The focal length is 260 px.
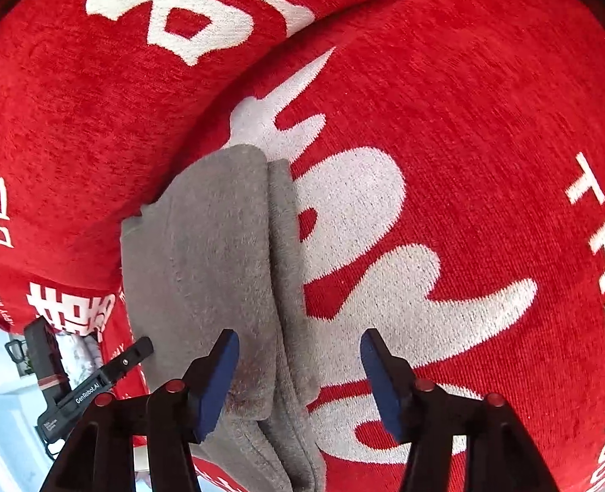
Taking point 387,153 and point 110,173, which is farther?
point 110,173

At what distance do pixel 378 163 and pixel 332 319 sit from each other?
0.09m

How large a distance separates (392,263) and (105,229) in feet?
1.06

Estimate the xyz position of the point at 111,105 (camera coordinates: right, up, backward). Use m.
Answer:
(-0.147, 0.114, -0.139)

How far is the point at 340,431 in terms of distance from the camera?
130mm

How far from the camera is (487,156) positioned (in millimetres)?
94

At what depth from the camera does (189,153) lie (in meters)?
0.23

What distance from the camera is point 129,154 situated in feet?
0.62

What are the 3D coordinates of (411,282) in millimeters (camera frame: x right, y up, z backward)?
(51, -16, -113)

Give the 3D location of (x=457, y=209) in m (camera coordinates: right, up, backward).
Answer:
(0.070, 0.018, -0.103)

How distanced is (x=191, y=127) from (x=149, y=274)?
0.473ft

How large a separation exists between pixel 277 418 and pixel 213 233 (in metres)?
0.13

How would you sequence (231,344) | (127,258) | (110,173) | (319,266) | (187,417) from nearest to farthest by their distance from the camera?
(187,417) → (231,344) → (319,266) → (110,173) → (127,258)

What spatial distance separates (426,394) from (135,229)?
30.5cm

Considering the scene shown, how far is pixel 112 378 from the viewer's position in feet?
0.48

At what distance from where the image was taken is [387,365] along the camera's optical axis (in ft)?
0.28

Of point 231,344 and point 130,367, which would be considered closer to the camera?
point 231,344

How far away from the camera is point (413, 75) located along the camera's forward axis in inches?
4.38

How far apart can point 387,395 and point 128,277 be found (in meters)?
0.28

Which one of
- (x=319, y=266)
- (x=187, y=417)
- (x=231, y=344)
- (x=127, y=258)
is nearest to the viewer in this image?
(x=187, y=417)

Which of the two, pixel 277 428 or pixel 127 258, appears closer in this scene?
pixel 277 428

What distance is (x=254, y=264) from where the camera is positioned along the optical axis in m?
0.15

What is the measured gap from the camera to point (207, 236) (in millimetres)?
167
